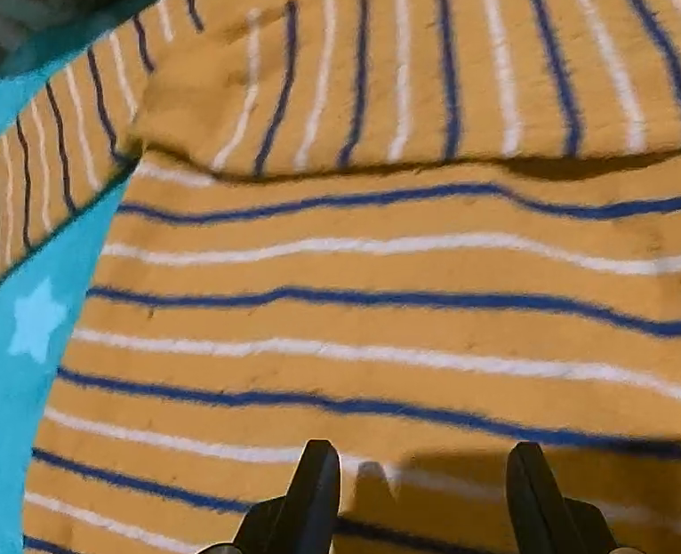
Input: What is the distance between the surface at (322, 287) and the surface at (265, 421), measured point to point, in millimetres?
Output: 50 millimetres.
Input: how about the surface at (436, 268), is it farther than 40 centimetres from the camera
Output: No.
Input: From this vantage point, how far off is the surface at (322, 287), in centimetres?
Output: 19.2 centimetres.
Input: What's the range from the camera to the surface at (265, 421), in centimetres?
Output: 17.9 centimetres.
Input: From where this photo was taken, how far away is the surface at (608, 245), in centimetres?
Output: 15.8 centimetres.
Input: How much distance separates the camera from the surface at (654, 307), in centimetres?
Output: 14.4 centimetres.
